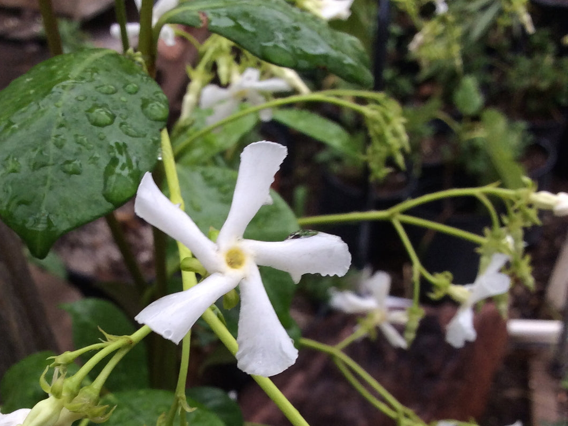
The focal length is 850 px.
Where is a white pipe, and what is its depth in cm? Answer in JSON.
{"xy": [534, 331], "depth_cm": 32.7}
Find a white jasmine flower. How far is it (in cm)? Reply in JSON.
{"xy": [237, 264], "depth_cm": 9.8}
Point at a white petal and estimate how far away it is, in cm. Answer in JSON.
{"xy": [261, 331], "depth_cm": 9.1}
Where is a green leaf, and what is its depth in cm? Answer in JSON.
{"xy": [68, 142], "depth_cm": 9.4}
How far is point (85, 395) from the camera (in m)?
0.093
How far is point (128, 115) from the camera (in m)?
0.099
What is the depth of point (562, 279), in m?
0.360
